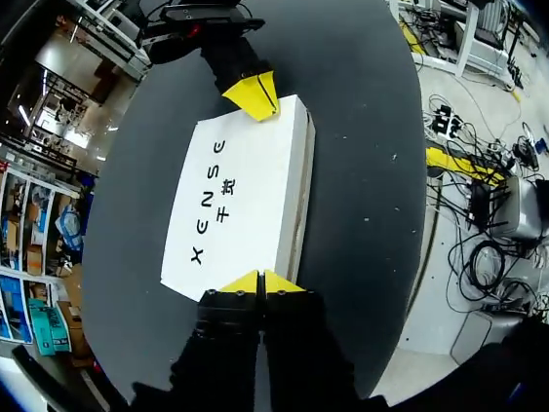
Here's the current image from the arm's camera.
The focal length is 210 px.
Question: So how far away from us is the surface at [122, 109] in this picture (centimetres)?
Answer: I'd say 239 centimetres.

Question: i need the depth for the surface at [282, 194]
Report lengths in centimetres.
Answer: Around 14 centimetres.

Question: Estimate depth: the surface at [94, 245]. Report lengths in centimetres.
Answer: Estimated at 35 centimetres.

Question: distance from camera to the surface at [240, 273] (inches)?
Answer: It's 5 inches away.

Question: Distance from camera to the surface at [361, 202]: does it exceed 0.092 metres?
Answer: Yes.

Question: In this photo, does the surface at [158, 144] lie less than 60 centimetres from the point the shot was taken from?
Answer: Yes.

